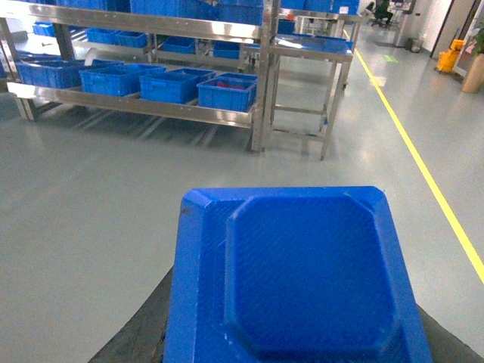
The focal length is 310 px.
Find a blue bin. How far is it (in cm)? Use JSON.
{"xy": [222, 92], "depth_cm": 205.7}
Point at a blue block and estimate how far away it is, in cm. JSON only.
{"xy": [291, 275], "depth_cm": 6.2}
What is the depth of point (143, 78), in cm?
214.5
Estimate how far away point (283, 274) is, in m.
0.062
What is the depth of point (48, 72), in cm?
219.3
